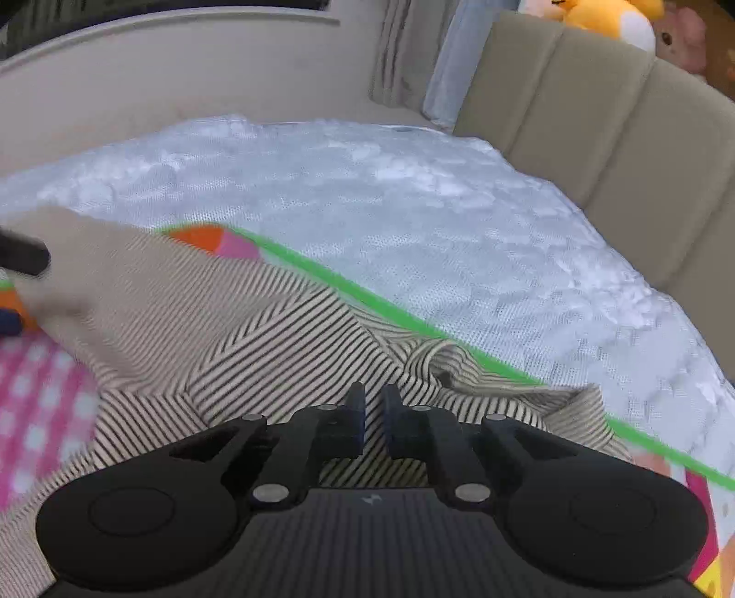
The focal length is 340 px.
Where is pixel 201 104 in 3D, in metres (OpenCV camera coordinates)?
(-0.610, -0.748, 0.970)

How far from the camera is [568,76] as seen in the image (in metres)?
0.387

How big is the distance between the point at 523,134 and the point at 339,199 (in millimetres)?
404

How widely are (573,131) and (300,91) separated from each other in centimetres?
106.9

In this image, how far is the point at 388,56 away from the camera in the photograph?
3.519 ft

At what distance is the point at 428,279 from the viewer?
0.253 metres

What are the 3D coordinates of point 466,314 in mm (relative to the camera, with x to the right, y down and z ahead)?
(68, 2, 234)

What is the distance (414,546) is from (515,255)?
0.307m

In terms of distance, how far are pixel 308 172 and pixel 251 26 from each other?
1050mm

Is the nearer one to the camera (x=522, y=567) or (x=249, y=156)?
(x=522, y=567)

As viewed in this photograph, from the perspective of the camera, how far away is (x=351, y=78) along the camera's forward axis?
1150 mm

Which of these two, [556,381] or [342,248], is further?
[342,248]

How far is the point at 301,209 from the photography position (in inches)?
11.23

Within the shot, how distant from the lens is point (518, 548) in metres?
0.041

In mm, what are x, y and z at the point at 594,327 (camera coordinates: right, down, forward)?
(198, 14, 257)

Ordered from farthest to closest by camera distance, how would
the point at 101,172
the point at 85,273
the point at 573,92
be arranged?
the point at 573,92
the point at 101,172
the point at 85,273

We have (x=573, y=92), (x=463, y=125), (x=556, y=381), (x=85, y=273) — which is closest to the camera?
(x=85, y=273)

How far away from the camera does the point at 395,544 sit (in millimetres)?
45

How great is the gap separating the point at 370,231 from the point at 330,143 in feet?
0.636

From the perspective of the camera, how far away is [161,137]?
346mm

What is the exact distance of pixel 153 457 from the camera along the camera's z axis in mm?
60

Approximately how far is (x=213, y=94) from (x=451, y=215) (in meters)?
1.139

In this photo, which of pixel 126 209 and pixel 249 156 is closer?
pixel 126 209
